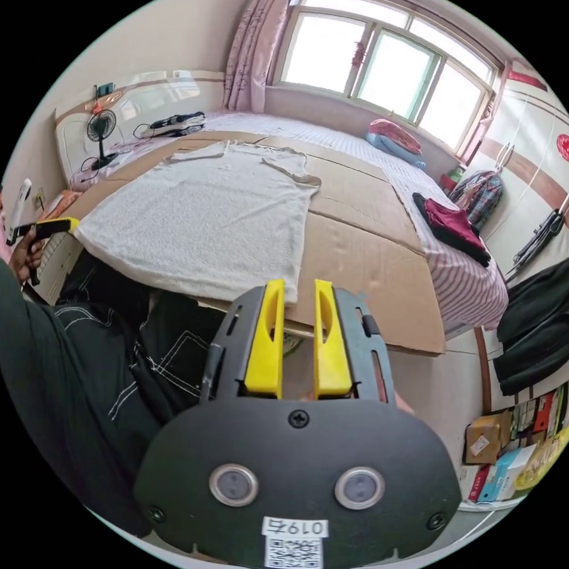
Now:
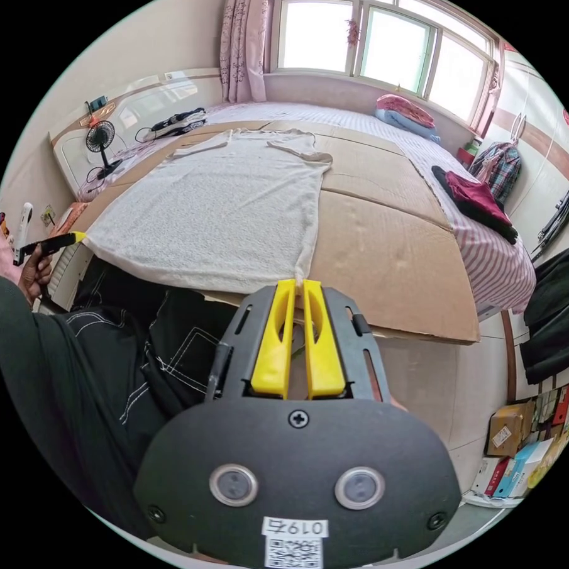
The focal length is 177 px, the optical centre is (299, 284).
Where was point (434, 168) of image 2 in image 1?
[414, 195]
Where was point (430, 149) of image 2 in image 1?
[414, 176]
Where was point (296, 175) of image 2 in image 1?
[286, 195]
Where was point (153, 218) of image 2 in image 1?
[148, 221]
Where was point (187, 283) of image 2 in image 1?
[182, 288]
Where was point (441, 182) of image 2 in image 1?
[420, 208]
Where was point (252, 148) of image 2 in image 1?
[247, 162]
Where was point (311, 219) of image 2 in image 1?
[298, 240]
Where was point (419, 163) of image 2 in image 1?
[401, 189]
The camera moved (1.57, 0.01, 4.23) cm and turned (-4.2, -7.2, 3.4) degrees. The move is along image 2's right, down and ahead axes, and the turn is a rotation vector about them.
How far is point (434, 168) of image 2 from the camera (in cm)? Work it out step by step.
Match in image 1: (414, 195)
Lens distortion: too large to triangulate
Depth ~ 74.6 cm
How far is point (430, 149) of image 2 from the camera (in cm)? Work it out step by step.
Match in image 1: (414, 176)
Lens distortion: too large to triangulate
Depth ~ 118.6 cm
